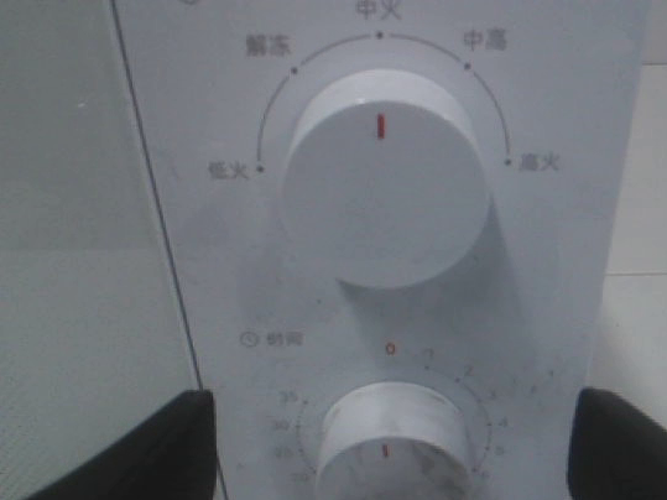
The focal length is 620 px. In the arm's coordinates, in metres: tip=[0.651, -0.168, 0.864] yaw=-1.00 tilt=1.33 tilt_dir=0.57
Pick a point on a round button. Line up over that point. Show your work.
Round button: at (385, 194)
Going straight down, the gripper lands: below the image
Offset right in the image ≈ -0.001 m
Offset up in the image ≈ 0.015 m
Image right, in the arm's axes = (cos(yaw), sin(yaw)) = (cos(-1.00), sin(-1.00)) = (0.540, -0.841)
Image up, in the arm's axes = (-sin(yaw), cos(yaw)) = (0.841, 0.540)
Move = offset right * image right + offset up * image up = -0.001 * (0.540, -0.841) + 0.015 * (0.841, 0.540) = (0.012, 0.009) m
New position = tip + move = (0.651, -0.168) + (0.012, 0.009) = (0.663, -0.159) m
Distance to move = sqrt(0.012^2 + 0.009^2) = 0.015 m
Lined up before the move (within 0.02 m)? 0.015 < 0.02, so yes
